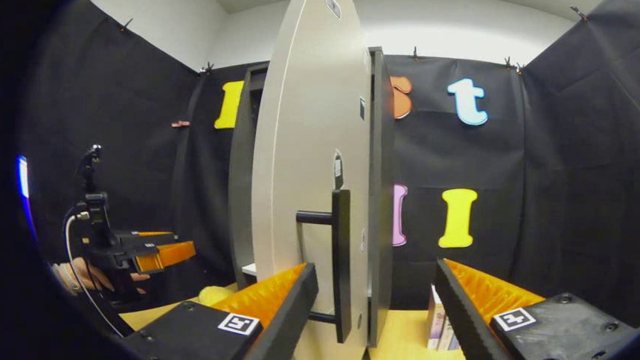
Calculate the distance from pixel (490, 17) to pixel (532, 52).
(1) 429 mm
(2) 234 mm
(1) 429 mm
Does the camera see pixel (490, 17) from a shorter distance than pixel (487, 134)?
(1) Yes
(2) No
(2) No
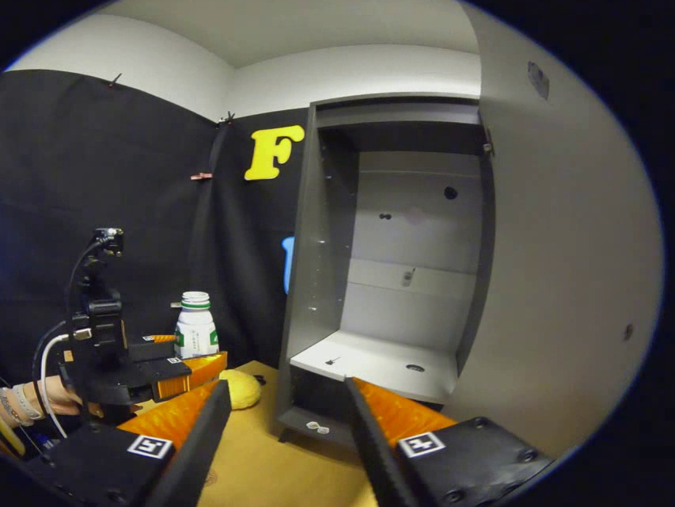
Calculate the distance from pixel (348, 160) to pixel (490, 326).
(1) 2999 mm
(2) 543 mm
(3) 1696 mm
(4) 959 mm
(2) 543 mm
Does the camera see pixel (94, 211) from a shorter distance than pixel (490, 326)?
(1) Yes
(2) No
(2) No
